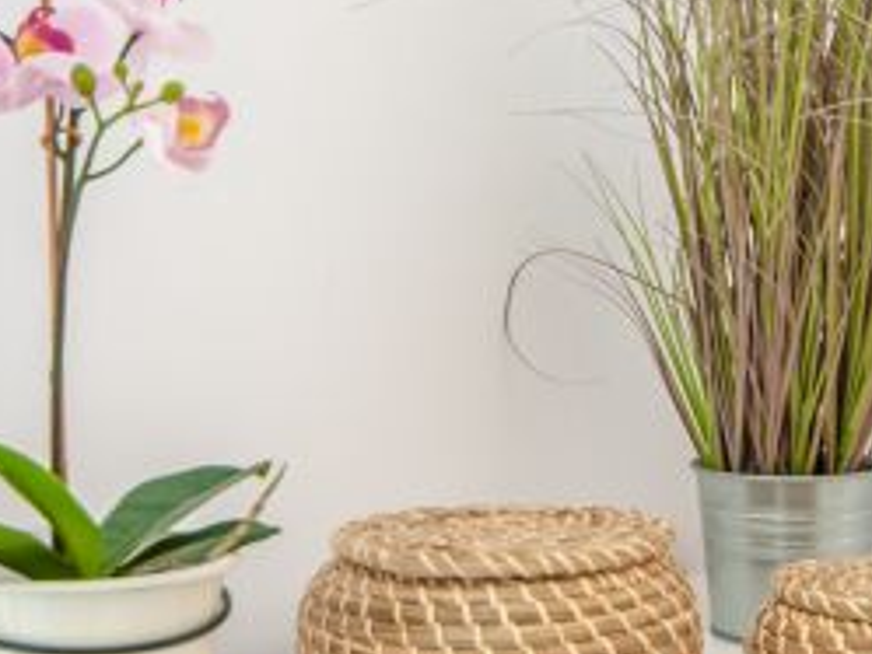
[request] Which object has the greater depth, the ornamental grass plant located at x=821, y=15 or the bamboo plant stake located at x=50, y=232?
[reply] the ornamental grass plant
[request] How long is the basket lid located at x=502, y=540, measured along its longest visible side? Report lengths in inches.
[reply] 6.0 in
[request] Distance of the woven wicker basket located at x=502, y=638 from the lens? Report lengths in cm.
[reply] 129.4 cm
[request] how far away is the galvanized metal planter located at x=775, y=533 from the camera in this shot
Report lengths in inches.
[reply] 61.5 in
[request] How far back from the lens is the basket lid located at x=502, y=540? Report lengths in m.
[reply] 1.370 m
